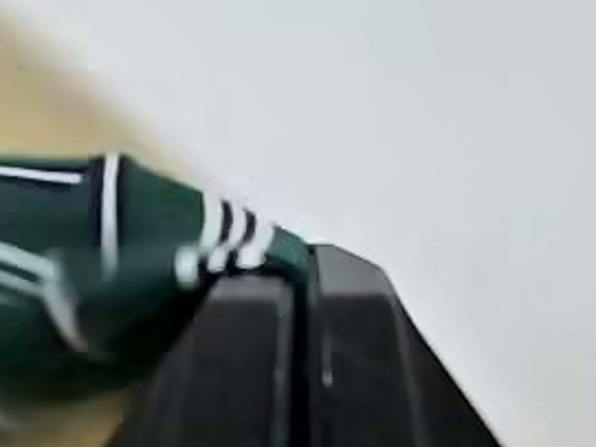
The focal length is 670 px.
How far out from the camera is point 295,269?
0.269 ft

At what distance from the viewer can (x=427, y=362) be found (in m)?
0.071

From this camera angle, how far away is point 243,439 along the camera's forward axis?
0.199 ft

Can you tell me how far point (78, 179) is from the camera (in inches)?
4.03
